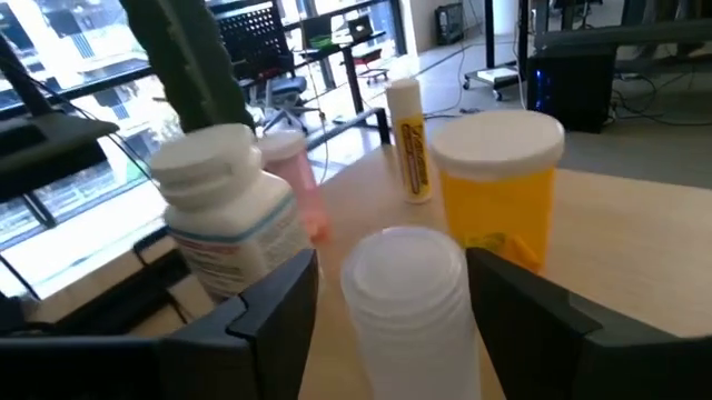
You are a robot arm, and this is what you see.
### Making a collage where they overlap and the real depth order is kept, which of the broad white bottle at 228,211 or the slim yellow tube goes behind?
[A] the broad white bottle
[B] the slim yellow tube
B

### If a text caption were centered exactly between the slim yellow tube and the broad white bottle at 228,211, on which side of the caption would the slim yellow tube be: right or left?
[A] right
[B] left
A

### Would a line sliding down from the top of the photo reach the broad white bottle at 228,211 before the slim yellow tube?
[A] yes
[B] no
B

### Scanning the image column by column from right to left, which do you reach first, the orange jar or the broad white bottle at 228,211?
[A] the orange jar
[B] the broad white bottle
A

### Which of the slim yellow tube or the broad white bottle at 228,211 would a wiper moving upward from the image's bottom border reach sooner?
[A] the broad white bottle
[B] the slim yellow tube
A

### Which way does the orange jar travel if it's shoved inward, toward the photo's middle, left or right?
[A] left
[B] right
A

